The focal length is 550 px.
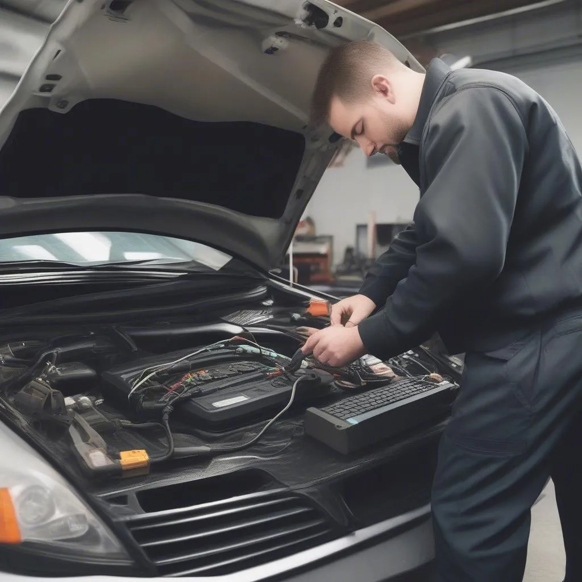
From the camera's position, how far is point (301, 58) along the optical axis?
1321mm

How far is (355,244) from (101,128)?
4.73 metres

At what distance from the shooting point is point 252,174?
1.76 meters

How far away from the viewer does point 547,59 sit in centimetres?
416

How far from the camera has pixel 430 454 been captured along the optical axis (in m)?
1.21

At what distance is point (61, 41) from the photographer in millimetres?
1025

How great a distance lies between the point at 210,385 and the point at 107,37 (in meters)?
0.76

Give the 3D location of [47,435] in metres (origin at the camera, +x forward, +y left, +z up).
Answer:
(1.03, 0.46, -0.27)

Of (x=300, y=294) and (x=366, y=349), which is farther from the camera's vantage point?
(x=300, y=294)

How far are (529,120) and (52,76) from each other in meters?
0.91

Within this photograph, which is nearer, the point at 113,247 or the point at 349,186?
the point at 113,247

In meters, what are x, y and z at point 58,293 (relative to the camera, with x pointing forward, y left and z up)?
(1.63, 0.69, -0.01)

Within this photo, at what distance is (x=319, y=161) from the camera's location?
5.80ft

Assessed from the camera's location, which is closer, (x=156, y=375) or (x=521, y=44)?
(x=156, y=375)

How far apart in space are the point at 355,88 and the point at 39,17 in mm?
617

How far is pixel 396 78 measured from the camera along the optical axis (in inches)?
41.9

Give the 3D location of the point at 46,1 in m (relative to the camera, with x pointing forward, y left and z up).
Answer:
(1.01, 0.45, 0.53)

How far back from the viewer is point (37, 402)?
3.60 ft

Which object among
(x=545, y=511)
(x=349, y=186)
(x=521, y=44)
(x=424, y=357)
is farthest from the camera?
(x=349, y=186)

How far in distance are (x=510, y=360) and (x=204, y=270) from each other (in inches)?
48.6

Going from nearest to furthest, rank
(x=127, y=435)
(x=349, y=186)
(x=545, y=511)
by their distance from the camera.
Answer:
(x=127, y=435) < (x=545, y=511) < (x=349, y=186)

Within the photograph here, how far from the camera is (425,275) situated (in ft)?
2.92

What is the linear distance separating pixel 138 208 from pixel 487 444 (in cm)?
119
